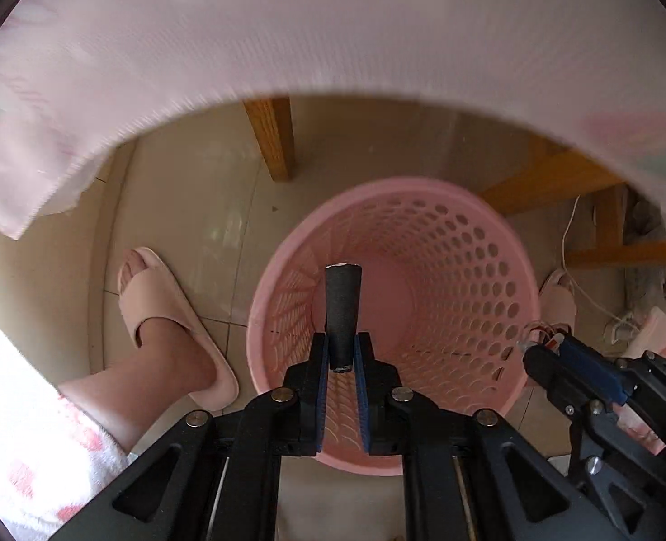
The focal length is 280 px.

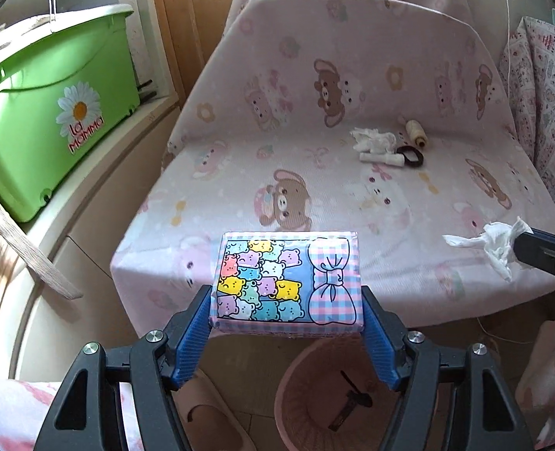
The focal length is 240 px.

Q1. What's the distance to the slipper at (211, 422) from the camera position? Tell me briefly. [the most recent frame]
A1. Around 33.0 cm.

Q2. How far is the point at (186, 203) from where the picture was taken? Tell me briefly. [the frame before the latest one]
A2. 38.0 cm.

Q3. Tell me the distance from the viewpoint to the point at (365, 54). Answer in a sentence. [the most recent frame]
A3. That's 22.9 cm.

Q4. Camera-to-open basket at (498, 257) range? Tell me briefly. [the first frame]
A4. About 22.0 cm from the camera.

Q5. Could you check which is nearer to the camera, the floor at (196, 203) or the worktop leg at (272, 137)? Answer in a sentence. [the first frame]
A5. It looks like the worktop leg is nearer.

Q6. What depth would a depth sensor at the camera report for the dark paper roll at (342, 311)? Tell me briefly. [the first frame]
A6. Roughly 13.0 cm.

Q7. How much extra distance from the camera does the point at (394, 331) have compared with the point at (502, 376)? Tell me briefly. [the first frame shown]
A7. 17.9 cm more distance.

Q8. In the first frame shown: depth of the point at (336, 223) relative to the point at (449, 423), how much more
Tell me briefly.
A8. 13.5 cm.

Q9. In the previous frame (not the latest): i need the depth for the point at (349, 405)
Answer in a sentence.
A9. The point at (349, 405) sits about 27.4 cm away.

